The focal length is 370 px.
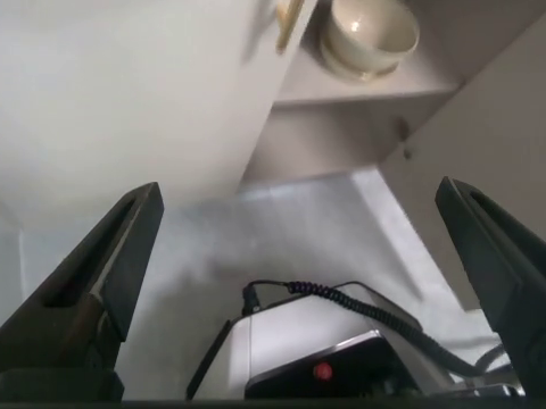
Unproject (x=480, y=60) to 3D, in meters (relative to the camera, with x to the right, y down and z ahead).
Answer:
(0.371, -0.257, 0.660)

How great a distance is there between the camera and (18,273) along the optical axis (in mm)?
705

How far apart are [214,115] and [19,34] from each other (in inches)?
9.28

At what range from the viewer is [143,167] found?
22.78 inches

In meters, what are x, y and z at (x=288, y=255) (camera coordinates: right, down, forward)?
(0.037, 0.124, 0.907)

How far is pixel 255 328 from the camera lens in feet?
1.89

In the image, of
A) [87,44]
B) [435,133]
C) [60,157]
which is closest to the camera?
[87,44]

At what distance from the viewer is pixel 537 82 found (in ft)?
1.90

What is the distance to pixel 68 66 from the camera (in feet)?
1.16

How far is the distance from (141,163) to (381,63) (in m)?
0.40

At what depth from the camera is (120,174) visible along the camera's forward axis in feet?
1.89

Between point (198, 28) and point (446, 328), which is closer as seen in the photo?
point (198, 28)

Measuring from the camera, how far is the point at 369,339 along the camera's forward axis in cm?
63.1

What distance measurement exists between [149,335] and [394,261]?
630mm

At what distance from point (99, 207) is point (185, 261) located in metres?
0.23

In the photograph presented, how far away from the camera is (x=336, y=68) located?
59.7cm

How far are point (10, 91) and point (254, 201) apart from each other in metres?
0.62

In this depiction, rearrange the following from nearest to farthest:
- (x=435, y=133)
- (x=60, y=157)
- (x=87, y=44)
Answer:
(x=87, y=44), (x=60, y=157), (x=435, y=133)

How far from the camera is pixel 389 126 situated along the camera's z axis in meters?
0.89

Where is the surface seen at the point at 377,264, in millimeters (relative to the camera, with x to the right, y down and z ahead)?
(272, 157, 968)

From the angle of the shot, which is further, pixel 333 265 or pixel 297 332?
pixel 333 265

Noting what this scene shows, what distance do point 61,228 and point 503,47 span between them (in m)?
0.89
